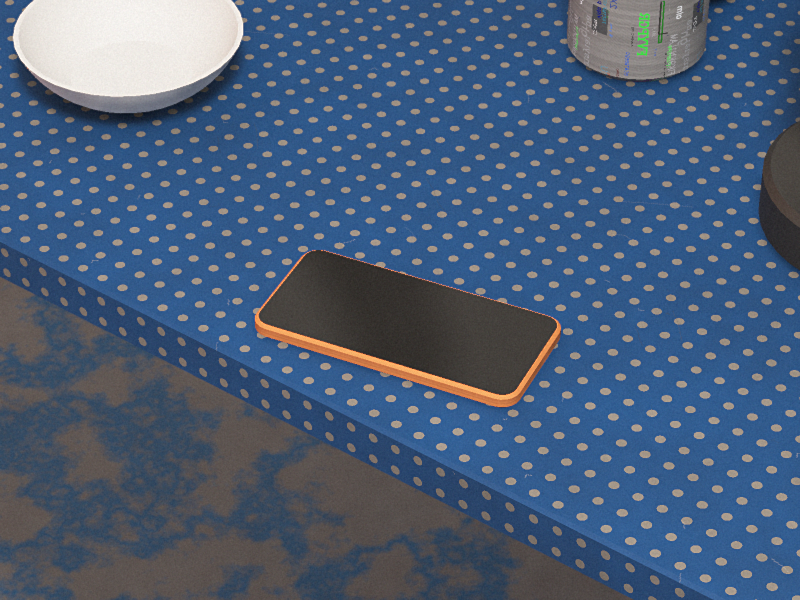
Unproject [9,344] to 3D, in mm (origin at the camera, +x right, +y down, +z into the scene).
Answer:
(-368, 42, 2627)

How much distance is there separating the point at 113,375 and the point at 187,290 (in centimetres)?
111.0

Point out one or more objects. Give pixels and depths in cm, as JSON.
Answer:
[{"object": "bowl", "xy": [127, 49], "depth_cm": 166.7}]

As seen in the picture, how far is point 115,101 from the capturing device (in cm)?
158.1

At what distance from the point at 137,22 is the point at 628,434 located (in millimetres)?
451

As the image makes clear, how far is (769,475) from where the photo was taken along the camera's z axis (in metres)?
1.383

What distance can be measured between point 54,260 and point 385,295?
18.5cm

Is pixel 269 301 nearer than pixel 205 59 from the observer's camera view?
Yes

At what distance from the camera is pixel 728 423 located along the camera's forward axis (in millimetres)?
1413

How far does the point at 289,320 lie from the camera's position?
1.463 meters

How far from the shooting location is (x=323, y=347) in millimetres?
1449

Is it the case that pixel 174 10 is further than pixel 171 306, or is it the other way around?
pixel 174 10

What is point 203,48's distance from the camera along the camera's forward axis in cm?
165.6

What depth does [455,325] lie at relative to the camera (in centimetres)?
146.0

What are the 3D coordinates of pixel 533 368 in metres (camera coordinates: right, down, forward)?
(0.069, 0.035, 1.435)

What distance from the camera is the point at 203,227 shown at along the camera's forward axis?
1539 millimetres

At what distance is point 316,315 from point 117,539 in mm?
997

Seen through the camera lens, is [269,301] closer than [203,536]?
Yes
